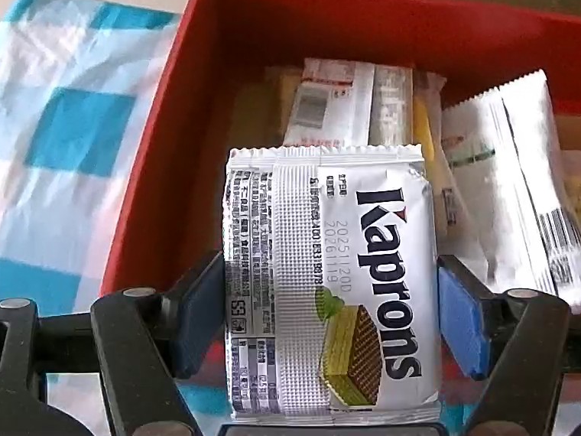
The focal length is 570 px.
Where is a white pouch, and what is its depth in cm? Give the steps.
Pixel: (333, 99)
Edge pixels: (293, 101), (371, 107)
Apparent size = sqrt((371 - 293)**2 + (107 - 101)**2) = 78 px
Physical size ~ 3.7 cm
Depth = focal length * physical size / apparent size = 570 * 3.7 / 78 = 27.0 cm
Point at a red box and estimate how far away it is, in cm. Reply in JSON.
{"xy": [240, 27], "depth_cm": 29.9}
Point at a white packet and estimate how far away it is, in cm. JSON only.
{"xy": [333, 334], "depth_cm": 13.5}
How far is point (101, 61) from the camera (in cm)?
33.1
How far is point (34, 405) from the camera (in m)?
0.06
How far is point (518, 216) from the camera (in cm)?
23.1
